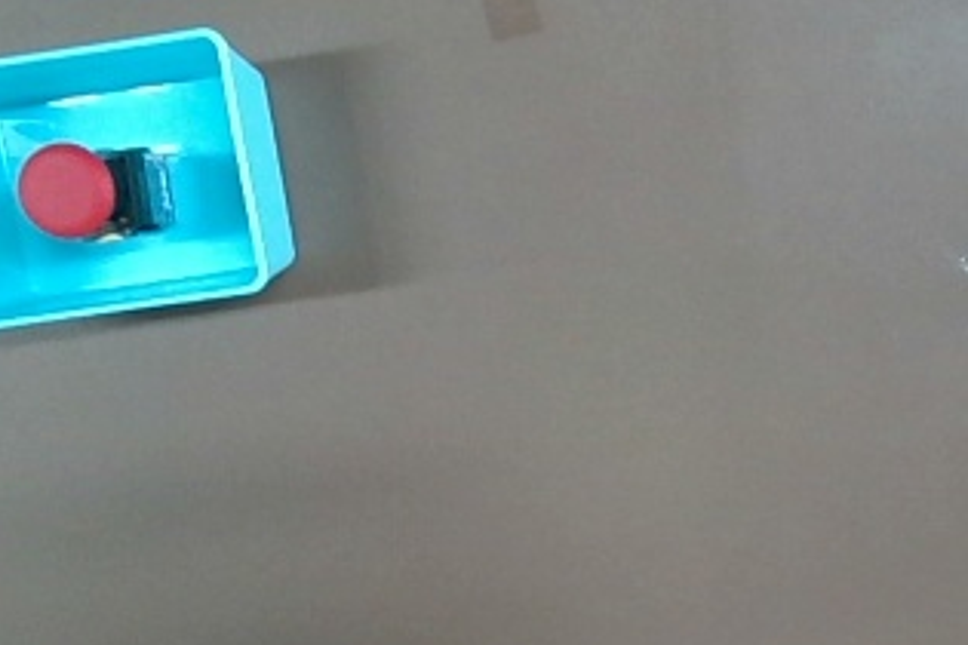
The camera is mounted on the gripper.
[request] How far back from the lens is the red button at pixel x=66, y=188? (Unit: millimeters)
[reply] 483 mm from the camera.
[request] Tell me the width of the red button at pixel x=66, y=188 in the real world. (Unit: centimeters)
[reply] Maybe 3.9 cm.
